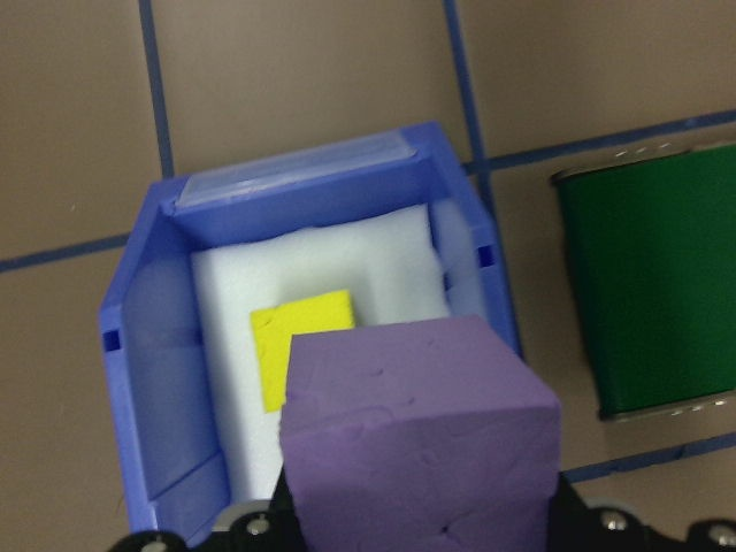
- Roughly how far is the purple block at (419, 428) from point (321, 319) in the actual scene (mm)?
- 213 millimetres.
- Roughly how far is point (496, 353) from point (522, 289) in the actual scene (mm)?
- 280 millimetres.
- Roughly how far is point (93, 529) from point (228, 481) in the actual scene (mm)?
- 123 millimetres.
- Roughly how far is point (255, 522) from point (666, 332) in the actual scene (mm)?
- 301 millimetres.
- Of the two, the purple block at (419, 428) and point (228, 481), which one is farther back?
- Point (228, 481).
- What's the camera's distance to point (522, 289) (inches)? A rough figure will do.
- 16 inches.
